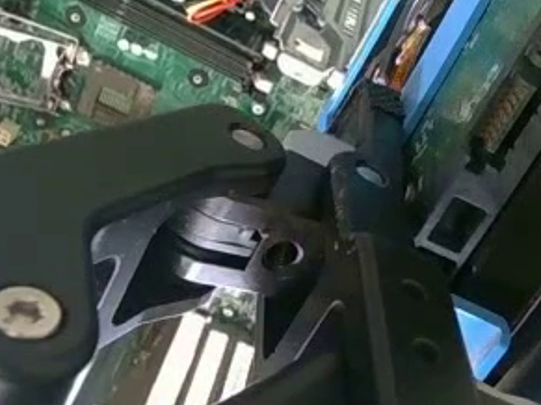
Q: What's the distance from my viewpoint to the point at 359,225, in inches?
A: 4 in.
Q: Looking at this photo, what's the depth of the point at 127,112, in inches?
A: 18 in.
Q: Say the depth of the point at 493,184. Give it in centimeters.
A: 11 cm.
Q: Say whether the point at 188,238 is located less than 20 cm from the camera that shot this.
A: Yes.
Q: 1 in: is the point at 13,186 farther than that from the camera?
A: Yes.
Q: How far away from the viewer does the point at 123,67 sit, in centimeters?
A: 45 cm.
